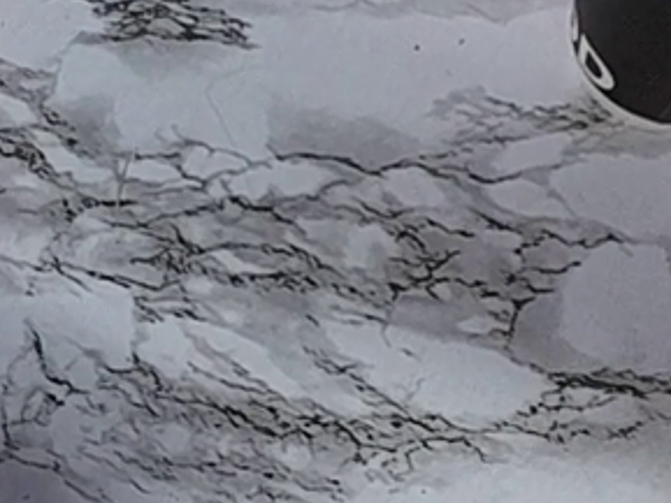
What's the camera depth reading for point <460, 244> (inches)? Digits only.

10.6

How far away from the viewer does point <488, 61> sit (inches)? Digits only.

11.1

Looking at this photo, what's the depth of point <453, 274> (inches)? Digits only.

10.5

Depth of point <1, 390> from the viewer (inches)? Digits only.

10.6

What's the distance from my viewpoint to point <426, 103> (inches)? Digits only.

11.1

Compute the norm of the vector from point <426, 103> to point <453, 274>. [inches] Digits only.

2.5

Distance from point <488, 61> to point <31, 367> (inches)? Digits only.

7.8

Please compute the straight-line distance between point <1, 390> and point <546, 33>. [inches] Digits only.

9.4

